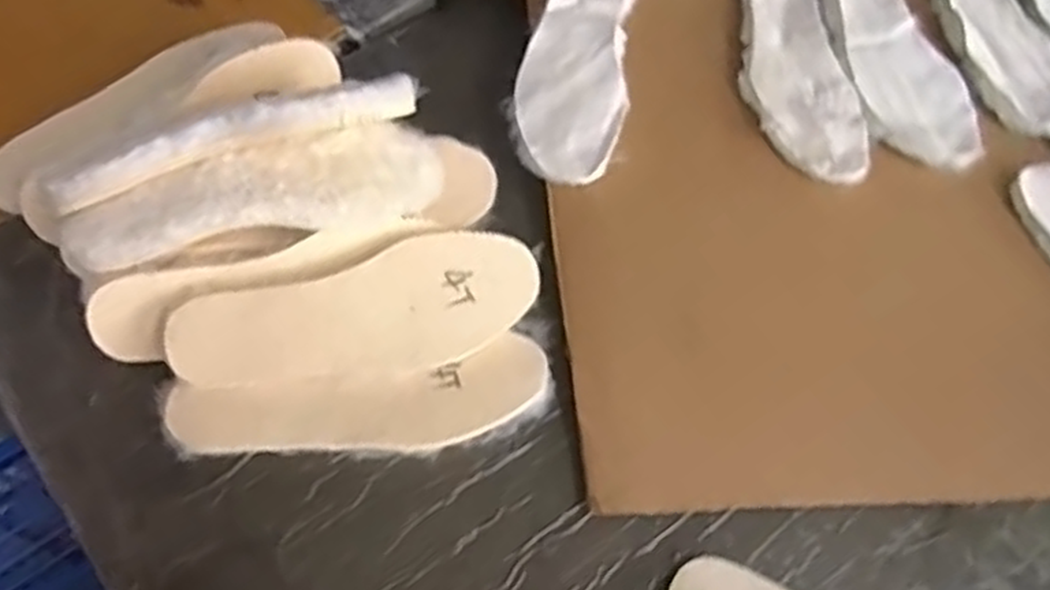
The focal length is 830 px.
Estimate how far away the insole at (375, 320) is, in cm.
59.9
